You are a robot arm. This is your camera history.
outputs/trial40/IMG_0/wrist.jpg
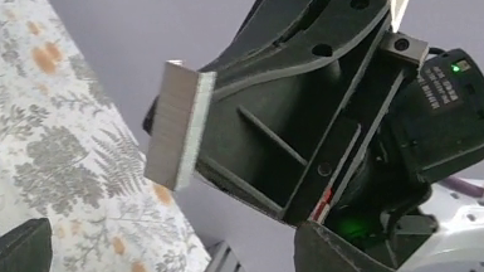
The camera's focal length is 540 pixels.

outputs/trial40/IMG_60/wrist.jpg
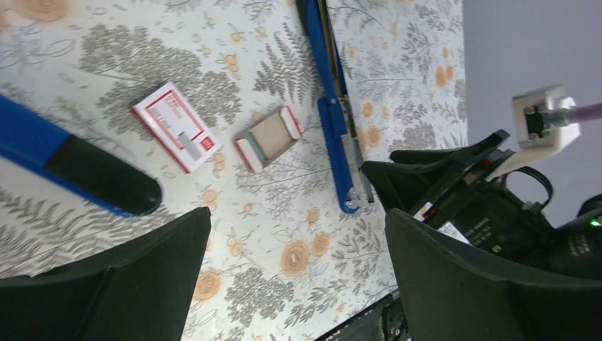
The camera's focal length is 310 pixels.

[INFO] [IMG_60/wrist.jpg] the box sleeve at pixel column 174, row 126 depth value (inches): 9.8
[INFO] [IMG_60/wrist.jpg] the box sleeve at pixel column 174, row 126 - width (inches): 1.4
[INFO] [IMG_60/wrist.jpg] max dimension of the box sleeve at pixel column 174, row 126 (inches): 2.7
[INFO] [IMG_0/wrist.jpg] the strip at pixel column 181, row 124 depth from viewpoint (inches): 6.0
